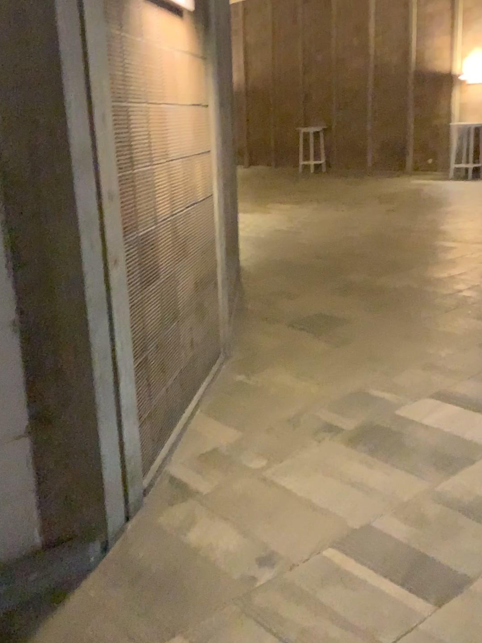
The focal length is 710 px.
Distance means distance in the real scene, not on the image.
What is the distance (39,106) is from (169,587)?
1.60 m

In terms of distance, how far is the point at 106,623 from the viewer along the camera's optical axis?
86.8 inches

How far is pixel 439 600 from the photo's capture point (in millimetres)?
2256

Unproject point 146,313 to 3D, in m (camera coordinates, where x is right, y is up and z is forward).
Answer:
(-0.40, 0.04, 3.00)

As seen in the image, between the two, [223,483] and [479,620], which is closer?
[479,620]

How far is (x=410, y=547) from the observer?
2532 millimetres

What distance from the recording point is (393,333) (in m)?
4.91

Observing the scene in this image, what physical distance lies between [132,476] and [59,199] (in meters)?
1.17

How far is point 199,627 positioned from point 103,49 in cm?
189

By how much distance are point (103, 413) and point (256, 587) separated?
776 mm

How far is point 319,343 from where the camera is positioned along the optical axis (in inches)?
188

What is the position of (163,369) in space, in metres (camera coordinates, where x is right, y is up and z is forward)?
(-0.36, -0.22, 3.25)

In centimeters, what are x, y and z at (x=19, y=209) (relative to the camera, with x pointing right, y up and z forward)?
(-71, 36, 226)

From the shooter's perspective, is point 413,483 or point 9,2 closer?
point 9,2

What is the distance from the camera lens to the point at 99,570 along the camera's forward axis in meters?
2.46

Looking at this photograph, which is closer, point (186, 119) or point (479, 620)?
point (479, 620)

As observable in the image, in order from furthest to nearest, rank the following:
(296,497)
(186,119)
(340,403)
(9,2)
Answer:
1. (340,403)
2. (186,119)
3. (296,497)
4. (9,2)

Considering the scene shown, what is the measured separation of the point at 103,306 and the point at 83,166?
19.2 inches

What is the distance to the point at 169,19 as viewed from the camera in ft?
10.6

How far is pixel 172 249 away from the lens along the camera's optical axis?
3384 millimetres

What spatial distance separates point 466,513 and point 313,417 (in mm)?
1081

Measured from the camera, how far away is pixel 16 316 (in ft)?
7.76

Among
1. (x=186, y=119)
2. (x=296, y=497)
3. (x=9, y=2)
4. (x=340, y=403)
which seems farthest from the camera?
(x=340, y=403)
